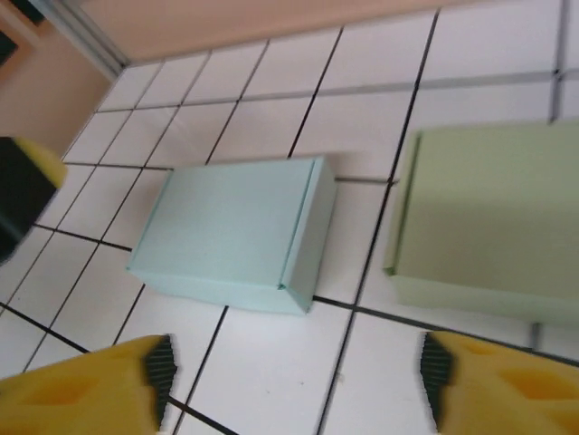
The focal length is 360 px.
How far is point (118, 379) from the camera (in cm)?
6.8
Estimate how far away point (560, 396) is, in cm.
6.3
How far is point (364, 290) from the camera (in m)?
0.240
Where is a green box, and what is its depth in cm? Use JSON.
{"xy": [488, 212], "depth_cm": 19.0}
